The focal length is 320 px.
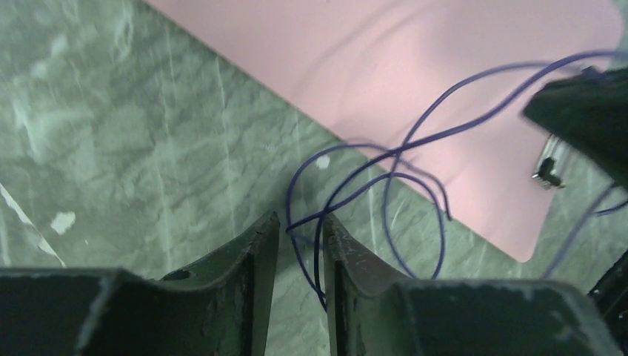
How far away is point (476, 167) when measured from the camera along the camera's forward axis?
20.7cm

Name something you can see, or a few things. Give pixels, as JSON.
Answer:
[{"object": "blue cable", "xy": [397, 154]}]

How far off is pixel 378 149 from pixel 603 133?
92 millimetres

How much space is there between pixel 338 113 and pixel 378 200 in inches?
2.11

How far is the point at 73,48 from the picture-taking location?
11.8 cm

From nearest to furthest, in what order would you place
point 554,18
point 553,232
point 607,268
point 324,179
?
1. point 324,179
2. point 554,18
3. point 553,232
4. point 607,268

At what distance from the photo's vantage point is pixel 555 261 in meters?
0.25

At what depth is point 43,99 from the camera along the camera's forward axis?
0.12 m

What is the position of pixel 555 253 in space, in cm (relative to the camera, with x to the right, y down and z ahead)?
(19.5, 5.9, 25.4)

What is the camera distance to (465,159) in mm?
202

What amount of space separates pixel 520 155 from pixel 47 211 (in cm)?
26.8

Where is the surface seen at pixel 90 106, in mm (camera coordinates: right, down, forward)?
(-86, -28, 122)

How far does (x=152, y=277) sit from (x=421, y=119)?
160 millimetres

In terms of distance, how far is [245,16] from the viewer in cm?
14.1

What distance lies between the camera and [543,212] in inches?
9.35

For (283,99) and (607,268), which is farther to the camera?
(607,268)

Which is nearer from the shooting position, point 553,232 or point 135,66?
point 135,66

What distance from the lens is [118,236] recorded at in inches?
5.10
